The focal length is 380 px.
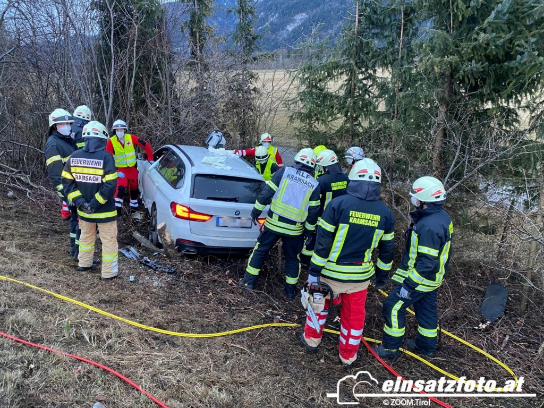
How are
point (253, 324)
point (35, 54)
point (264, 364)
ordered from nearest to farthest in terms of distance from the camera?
point (264, 364)
point (253, 324)
point (35, 54)

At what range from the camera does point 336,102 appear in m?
7.96

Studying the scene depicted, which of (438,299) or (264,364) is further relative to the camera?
(438,299)

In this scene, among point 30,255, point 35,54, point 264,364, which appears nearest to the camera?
point 264,364

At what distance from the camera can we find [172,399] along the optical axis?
2.99 metres

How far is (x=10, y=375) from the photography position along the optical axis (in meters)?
2.86

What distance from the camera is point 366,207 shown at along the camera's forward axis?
3.65 m

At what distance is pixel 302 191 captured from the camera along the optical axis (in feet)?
15.3

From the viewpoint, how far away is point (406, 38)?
23.7ft

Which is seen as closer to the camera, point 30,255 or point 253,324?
point 253,324

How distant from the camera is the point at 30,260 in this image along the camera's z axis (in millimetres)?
4949

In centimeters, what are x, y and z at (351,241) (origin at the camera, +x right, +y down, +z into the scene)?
(77, 37, 370)

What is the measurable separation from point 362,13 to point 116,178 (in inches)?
224

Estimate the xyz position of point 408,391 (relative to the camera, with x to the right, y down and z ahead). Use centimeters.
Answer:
(128, 175, 358)

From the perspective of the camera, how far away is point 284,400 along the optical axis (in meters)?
3.26

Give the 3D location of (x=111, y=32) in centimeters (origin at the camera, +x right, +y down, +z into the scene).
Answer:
(-348, -373, 831)

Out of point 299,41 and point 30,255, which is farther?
point 299,41

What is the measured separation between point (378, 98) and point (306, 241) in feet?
13.0

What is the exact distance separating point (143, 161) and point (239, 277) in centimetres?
336

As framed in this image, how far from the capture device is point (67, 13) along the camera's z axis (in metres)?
7.78

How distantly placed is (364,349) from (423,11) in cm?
515

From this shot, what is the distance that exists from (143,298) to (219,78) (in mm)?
7005

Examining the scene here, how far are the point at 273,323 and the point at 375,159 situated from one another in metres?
3.72
